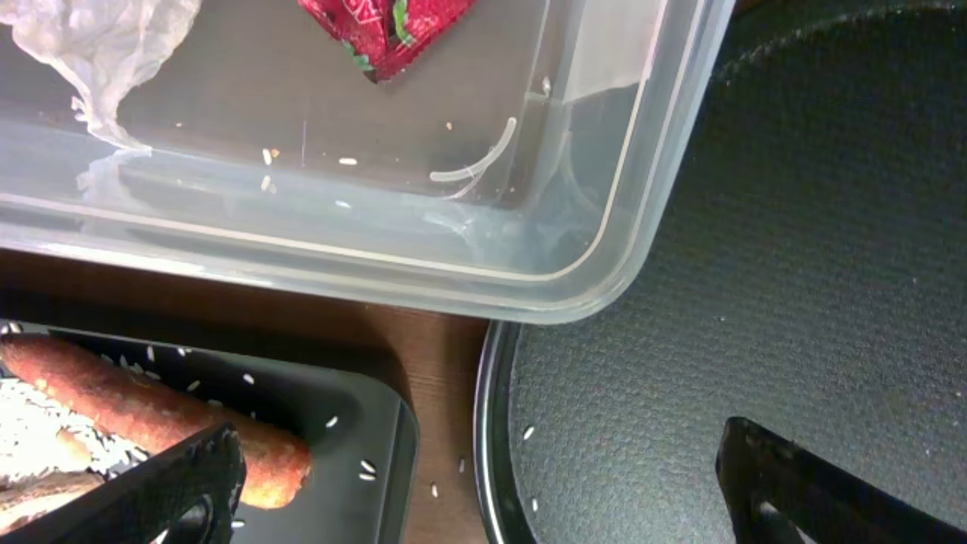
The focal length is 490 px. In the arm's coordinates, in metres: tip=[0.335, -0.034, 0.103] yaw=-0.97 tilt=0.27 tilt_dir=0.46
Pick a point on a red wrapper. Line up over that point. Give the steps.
Red wrapper: pixel (384, 29)
Where the gripper would land: (471, 306)
Error right in the picture ≈ -0.030 m
Error up in the picture ≈ 0.101 m
Picture right, in the arm's axes = (cos(yaw), sin(yaw)) = (cos(-0.97), sin(-0.97)) = (0.565, -0.825)
Picture up, in the arm's axes = (-sin(yaw), cos(yaw)) = (0.825, 0.565)
Move = error right × picture right + error up × picture up = -0.030 × (0.565, -0.825) + 0.101 × (0.825, 0.565) = (0.066, 0.082) m
Goal = tip + move = (0.335, -0.034) + (0.066, 0.082) = (0.401, 0.048) m
Length of the move = √(0.066² + 0.082²) = 0.105 m
Lined up before the move (within 0.02 m)? 0.105 ≥ 0.02, so no
